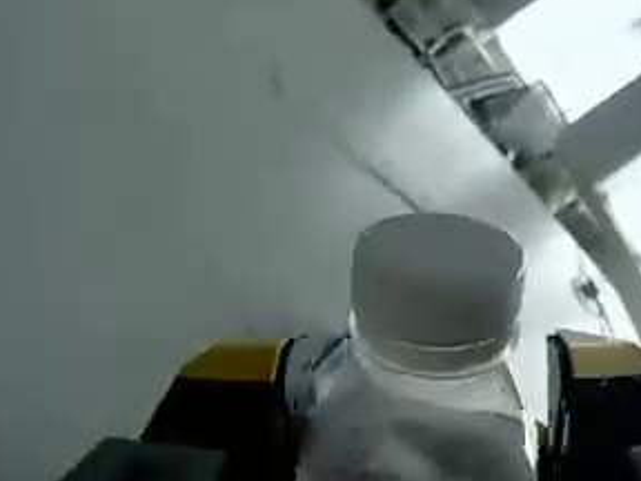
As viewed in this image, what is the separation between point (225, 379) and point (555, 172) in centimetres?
249.9

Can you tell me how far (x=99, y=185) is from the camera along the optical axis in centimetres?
24.4

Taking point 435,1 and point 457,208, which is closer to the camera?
point 457,208

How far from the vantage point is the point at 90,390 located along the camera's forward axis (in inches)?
7.37

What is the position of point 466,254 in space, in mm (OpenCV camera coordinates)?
(30, 3, 95)

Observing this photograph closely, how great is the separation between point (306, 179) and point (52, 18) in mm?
252

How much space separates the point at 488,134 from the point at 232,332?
230.8cm

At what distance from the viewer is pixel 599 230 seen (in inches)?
92.55

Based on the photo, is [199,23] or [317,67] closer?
[199,23]

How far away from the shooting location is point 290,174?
15.83 inches

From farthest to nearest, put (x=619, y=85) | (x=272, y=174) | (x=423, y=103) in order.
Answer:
(x=619, y=85) → (x=423, y=103) → (x=272, y=174)

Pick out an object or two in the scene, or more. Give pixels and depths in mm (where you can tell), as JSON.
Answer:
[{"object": "clear plastic bottle", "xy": [412, 448]}, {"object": "pale table", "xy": [10, 170], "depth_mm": 200}]

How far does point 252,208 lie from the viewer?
1.116 feet

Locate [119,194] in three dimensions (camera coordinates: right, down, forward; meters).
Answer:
(-0.115, -0.021, 0.252)

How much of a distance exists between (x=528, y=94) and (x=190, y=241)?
2.378 m

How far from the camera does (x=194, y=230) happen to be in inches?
11.31

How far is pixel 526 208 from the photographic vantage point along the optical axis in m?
1.147

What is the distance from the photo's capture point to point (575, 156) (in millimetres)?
2934
